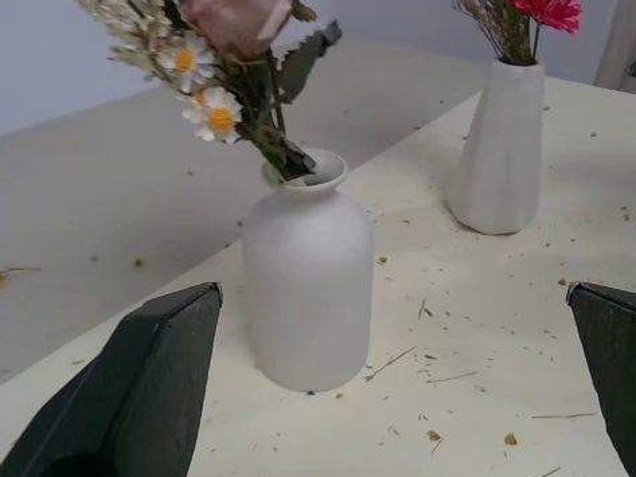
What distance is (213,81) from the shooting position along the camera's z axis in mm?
200

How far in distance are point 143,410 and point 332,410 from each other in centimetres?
26.2

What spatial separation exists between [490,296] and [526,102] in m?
0.15

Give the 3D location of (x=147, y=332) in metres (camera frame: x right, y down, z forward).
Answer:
(-0.024, 0.013, 0.075)

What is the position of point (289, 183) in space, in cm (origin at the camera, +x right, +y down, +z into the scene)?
(-1.4, -2.7, 26.6)

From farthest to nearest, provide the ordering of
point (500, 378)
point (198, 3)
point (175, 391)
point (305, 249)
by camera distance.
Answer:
point (500, 378) > point (305, 249) > point (198, 3) > point (175, 391)

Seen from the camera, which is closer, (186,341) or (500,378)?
(186,341)

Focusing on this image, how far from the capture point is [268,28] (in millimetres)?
185

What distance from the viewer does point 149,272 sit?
0.43 m

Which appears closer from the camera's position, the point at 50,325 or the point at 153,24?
the point at 153,24

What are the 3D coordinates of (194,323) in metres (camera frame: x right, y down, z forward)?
(-0.021, 0.014, 0.089)

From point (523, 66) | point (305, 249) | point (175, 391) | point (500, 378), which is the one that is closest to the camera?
point (175, 391)

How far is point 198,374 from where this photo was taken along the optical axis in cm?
9.1

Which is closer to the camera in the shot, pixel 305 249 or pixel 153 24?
pixel 153 24

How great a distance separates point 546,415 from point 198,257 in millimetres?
286

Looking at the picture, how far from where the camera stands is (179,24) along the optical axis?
7.65 inches

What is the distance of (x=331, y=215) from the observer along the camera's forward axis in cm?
27.3

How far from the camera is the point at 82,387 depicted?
6.6 cm

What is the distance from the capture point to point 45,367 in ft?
1.15

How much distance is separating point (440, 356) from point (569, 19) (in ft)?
0.81

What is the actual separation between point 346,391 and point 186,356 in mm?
255

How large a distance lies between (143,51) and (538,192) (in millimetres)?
359

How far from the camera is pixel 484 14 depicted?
38.8cm
